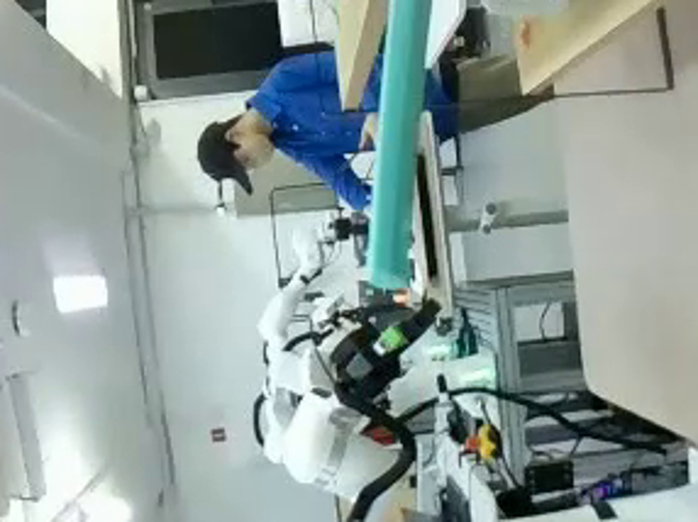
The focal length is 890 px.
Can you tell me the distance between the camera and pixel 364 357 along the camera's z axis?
1.171m

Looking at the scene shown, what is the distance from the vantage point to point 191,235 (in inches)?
238.18

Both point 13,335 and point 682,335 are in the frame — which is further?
point 13,335

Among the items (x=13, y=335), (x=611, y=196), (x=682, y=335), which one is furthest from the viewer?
(x=13, y=335)

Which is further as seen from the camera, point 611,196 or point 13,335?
point 13,335

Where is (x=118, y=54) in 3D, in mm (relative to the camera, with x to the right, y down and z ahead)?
(-1518, -1355, 5597)

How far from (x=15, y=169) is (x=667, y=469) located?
295.9 centimetres

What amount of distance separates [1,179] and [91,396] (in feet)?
4.732

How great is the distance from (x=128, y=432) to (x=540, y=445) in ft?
10.756

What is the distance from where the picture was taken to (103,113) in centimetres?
532.5

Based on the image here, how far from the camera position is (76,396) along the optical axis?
426.5cm

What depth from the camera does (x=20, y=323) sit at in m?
3.640

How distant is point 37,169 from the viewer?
4.091m

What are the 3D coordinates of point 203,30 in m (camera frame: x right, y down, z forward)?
(-1.019, -1.608, 6.001)

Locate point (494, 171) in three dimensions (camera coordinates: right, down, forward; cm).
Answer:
(70.4, -43.7, 426.6)

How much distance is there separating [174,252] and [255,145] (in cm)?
328.6

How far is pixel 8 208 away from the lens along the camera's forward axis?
3655mm

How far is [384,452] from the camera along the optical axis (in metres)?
1.206

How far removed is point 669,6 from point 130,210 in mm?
5333

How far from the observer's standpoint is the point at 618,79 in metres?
0.969

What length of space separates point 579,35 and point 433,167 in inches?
73.98

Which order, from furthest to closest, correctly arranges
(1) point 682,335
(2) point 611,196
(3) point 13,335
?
1. (3) point 13,335
2. (2) point 611,196
3. (1) point 682,335

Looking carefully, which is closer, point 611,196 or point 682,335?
point 682,335
